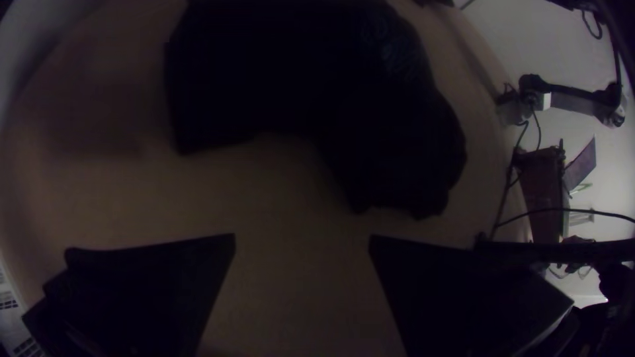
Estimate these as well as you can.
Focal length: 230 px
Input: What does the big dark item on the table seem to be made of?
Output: fabric
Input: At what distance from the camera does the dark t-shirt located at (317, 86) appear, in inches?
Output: 9.0 inches
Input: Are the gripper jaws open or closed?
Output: open
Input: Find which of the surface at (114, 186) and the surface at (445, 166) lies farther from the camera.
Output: the surface at (445, 166)
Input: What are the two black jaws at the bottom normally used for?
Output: gripping objects
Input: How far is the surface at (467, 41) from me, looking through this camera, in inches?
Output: 14.9 inches
